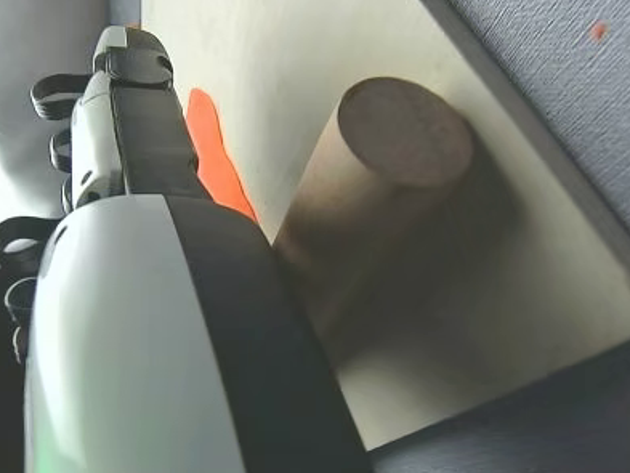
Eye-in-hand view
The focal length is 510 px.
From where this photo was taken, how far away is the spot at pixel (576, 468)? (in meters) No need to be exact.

0.12m

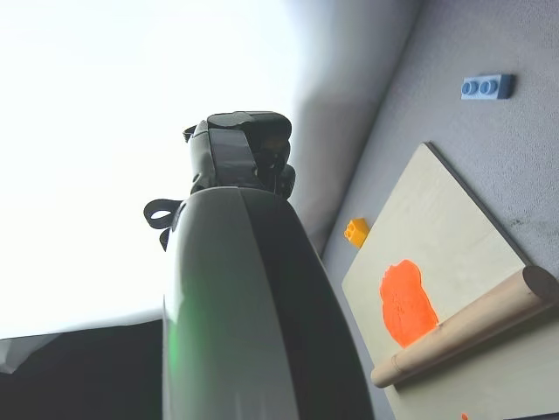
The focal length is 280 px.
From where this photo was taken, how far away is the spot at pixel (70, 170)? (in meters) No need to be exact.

0.31m

